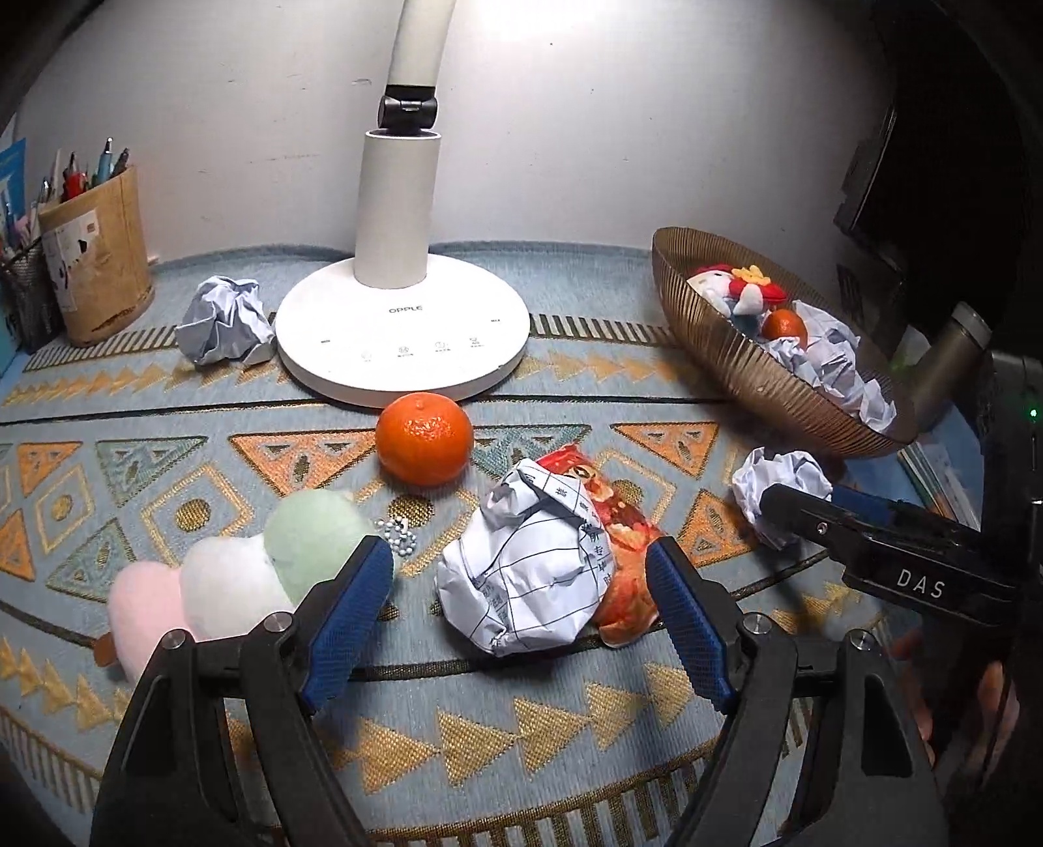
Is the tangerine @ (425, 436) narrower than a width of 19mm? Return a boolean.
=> False
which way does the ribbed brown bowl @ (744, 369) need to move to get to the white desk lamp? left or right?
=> Left
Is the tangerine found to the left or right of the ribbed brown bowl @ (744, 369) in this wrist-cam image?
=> Left
